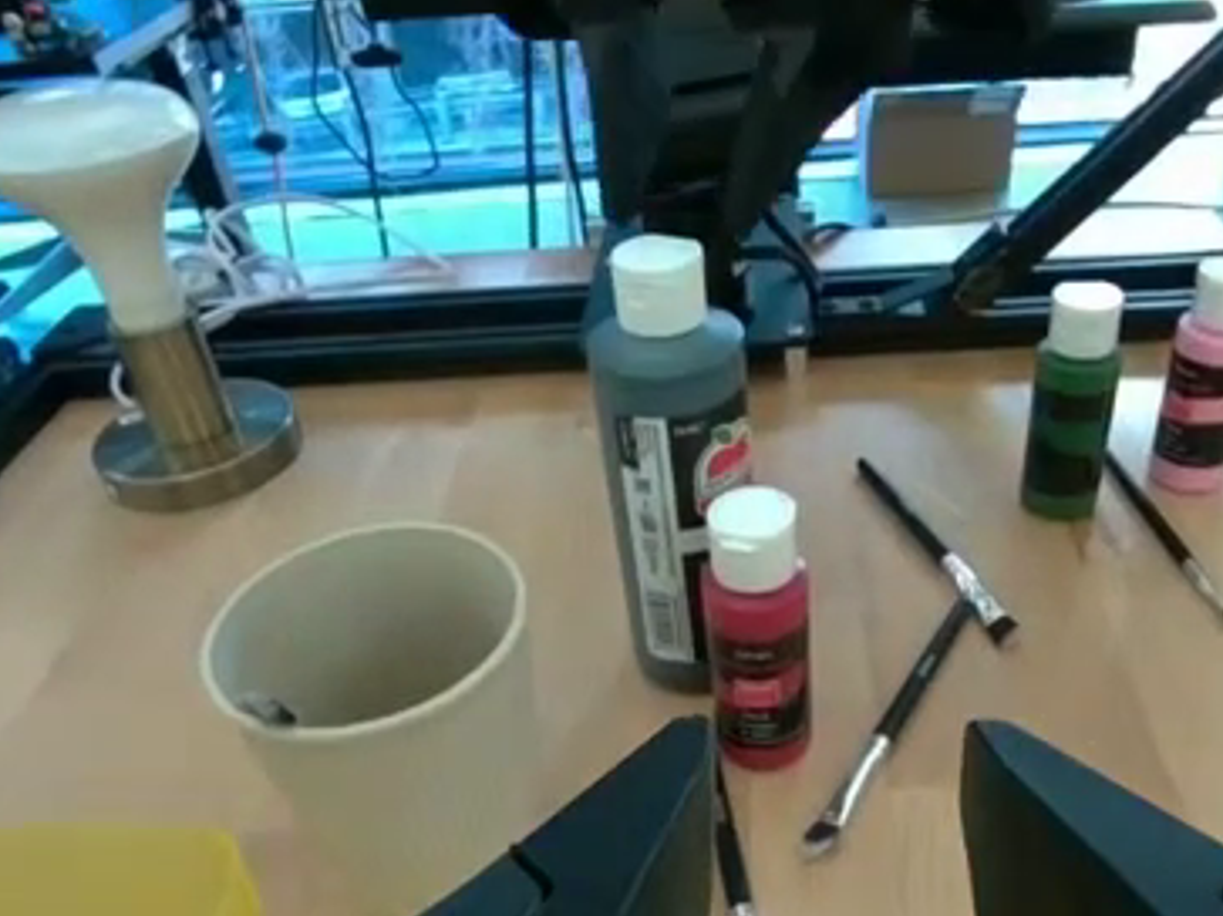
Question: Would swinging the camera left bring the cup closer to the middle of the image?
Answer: yes

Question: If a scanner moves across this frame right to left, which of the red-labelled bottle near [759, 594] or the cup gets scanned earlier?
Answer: the red-labelled bottle

